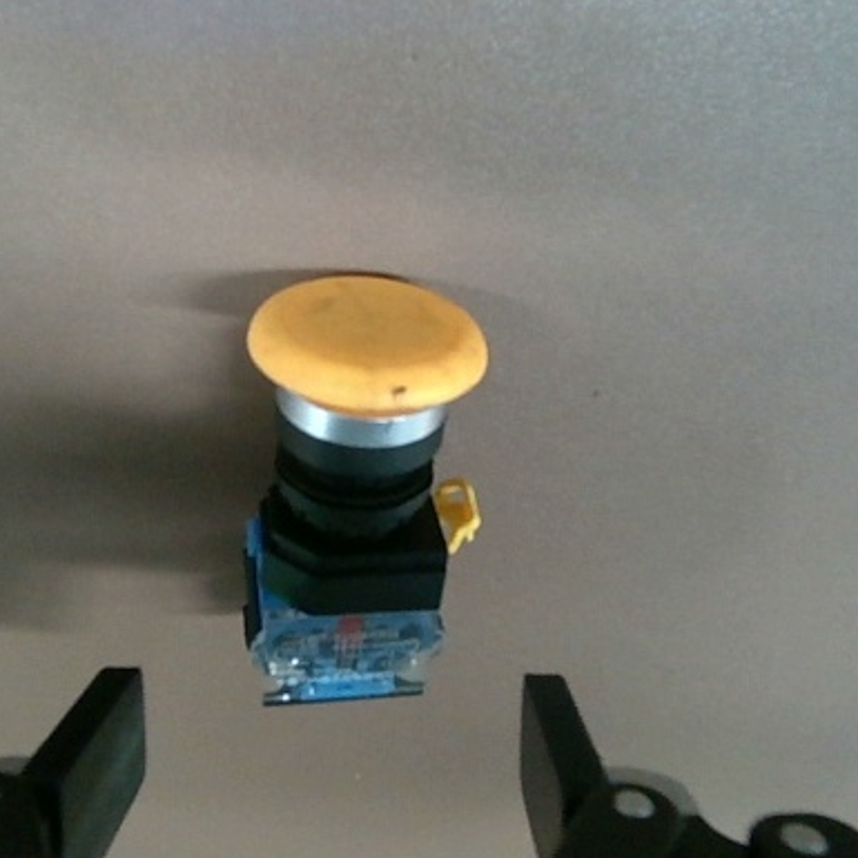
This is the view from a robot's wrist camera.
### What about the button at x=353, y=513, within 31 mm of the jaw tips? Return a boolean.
false

